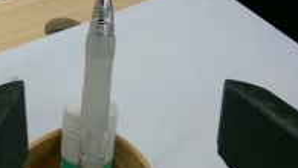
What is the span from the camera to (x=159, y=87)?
0.33 metres

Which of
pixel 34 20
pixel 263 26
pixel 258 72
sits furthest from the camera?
pixel 263 26

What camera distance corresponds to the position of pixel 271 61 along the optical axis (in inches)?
16.46

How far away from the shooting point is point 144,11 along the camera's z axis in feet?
1.33

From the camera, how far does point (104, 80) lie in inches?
5.12

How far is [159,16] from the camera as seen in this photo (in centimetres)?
40.9

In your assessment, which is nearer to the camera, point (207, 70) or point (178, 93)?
point (178, 93)

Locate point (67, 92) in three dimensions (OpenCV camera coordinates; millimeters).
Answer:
(-72, 7, 285)

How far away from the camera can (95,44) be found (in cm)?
11.7

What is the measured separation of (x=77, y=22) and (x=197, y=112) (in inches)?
6.84

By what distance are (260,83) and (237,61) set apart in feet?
0.11

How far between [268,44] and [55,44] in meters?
0.27

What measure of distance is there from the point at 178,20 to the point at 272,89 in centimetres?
13.2

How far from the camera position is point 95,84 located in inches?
5.10

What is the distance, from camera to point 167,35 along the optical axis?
387 mm

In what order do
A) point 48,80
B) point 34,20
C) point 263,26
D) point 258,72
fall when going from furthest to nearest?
point 263,26
point 258,72
point 34,20
point 48,80

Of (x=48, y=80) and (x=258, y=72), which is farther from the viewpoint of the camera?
(x=258, y=72)

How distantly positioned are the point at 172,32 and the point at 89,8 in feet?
0.35

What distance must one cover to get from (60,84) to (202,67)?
0.16 meters

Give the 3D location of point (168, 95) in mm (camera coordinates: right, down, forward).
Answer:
(17, 11, 324)

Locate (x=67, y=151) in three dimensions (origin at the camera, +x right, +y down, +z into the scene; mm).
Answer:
(-36, 30, 143)

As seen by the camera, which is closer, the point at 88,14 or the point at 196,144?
the point at 196,144

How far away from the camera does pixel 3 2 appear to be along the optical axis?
1.197 feet
